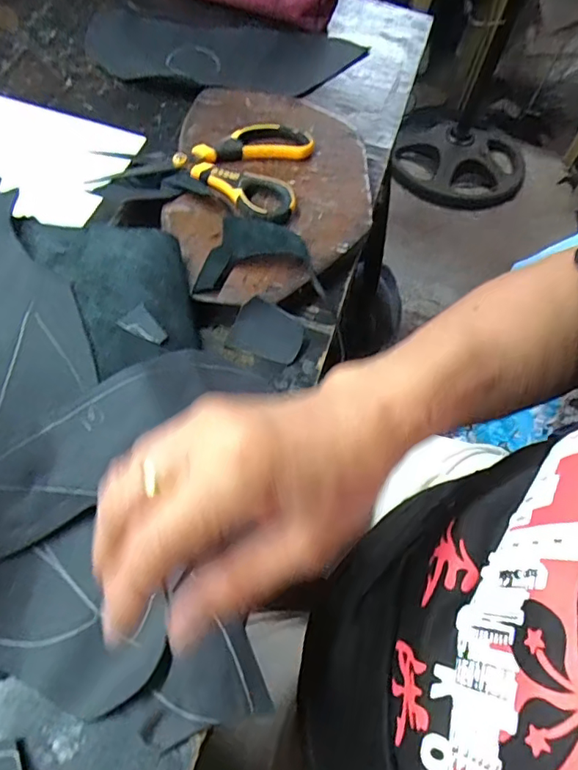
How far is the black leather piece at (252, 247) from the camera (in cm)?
40.4
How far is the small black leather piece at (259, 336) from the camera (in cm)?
39.2
